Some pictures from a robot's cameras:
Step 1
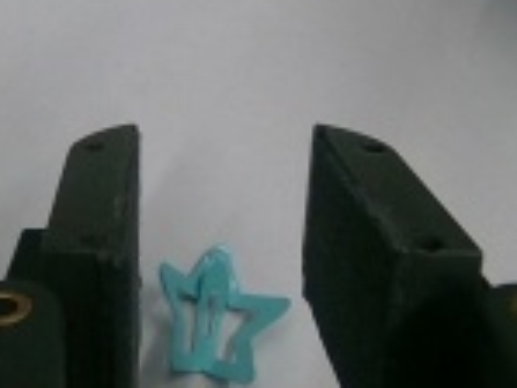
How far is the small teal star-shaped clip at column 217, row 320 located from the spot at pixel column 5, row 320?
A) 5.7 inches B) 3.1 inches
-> B
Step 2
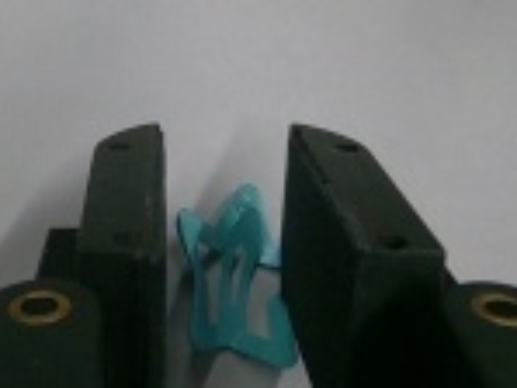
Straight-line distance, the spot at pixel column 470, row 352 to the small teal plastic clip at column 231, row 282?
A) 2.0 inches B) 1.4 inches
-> A
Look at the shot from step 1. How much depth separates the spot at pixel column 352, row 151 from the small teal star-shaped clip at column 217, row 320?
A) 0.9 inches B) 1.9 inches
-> B
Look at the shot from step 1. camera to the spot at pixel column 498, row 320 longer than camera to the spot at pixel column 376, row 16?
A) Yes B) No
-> B
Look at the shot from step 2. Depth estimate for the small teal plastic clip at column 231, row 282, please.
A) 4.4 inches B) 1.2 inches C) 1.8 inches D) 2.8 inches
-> A
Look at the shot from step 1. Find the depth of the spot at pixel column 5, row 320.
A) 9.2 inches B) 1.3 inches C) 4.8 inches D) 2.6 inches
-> D
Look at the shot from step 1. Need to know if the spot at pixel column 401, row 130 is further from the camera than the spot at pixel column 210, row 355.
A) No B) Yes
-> B
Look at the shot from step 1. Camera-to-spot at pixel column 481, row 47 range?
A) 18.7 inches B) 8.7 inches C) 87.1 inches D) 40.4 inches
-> B
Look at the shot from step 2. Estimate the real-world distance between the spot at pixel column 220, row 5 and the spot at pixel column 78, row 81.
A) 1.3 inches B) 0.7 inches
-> A
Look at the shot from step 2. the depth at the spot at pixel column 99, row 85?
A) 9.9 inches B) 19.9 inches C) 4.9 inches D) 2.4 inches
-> C
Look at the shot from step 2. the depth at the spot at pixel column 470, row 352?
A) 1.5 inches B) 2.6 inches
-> B
